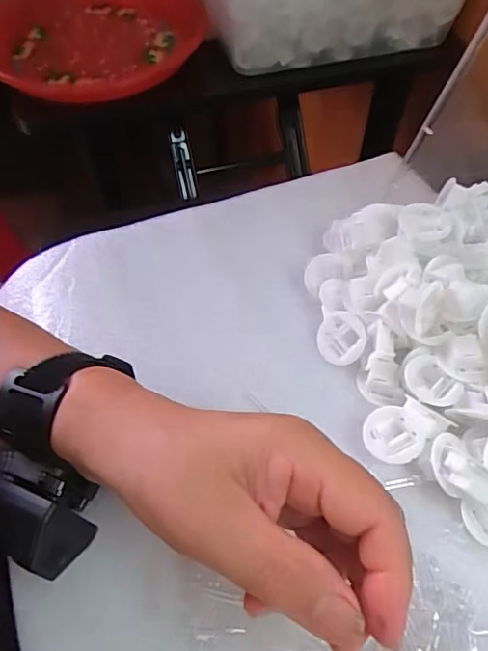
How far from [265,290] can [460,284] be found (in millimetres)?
128

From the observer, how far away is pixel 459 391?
310 mm

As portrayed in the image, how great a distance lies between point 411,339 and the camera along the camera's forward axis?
0.323 meters

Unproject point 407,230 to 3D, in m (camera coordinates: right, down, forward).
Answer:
(0.107, -0.062, 0.353)

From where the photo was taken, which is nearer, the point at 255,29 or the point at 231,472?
the point at 231,472

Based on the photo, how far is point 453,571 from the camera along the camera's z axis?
27.3 centimetres

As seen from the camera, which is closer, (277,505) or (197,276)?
(277,505)

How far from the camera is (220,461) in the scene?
0.198m

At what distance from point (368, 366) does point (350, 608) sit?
0.565 ft

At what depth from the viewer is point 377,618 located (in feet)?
0.593

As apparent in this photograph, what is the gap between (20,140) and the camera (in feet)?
2.626

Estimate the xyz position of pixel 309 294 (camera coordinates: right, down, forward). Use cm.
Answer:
(4.5, -2.1, 37.0)

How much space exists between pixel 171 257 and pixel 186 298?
0.125 ft

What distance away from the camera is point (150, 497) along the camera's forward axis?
0.653 ft

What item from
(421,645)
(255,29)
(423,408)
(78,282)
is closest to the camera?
(421,645)

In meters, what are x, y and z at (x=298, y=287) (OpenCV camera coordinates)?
(0.038, -0.026, 0.377)

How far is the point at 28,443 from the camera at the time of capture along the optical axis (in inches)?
10.14

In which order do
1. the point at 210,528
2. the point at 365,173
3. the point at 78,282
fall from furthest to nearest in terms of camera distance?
the point at 365,173
the point at 78,282
the point at 210,528

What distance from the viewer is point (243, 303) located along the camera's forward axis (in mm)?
380

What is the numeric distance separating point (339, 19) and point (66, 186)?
494mm

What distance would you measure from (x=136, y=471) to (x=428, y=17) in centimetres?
56.5

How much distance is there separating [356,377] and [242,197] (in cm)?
18.2
